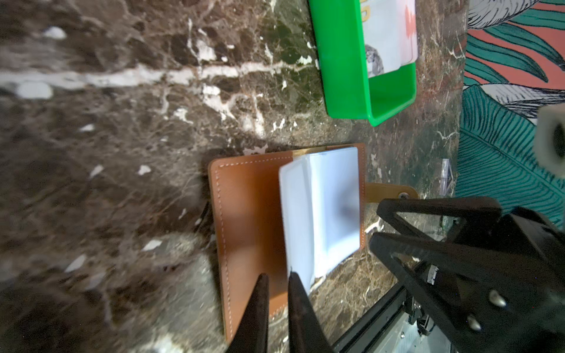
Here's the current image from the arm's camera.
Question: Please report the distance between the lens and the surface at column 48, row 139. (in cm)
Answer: Roughly 7.2cm.

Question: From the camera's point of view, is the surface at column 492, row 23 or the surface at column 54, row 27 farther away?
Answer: The surface at column 492, row 23.

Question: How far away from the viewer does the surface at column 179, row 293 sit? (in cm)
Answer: Roughly 10.4cm.

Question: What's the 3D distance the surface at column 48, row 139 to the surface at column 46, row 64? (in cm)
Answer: Roughly 2.5cm.

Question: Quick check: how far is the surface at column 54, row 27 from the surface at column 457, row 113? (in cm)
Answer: Roughly 66.1cm.

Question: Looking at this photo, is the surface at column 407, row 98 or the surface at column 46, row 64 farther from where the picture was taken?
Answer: The surface at column 407, row 98.

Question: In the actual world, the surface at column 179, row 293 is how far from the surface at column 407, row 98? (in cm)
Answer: Roughly 22.6cm.

